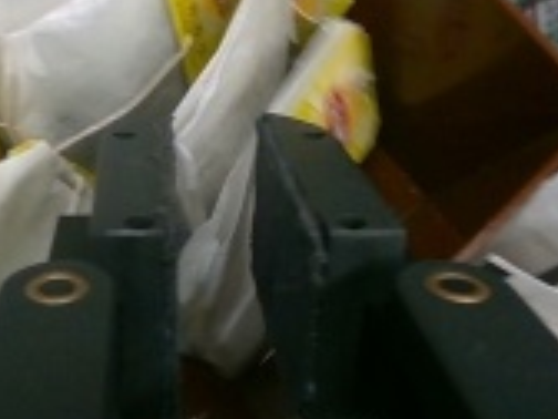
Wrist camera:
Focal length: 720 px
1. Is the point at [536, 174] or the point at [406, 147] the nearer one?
The point at [536, 174].
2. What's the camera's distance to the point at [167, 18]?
Approx. 115 millimeters.
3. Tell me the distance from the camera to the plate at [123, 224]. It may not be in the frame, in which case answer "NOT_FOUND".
NOT_FOUND
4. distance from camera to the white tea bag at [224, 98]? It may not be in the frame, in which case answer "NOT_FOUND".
Approx. 104 millimeters.
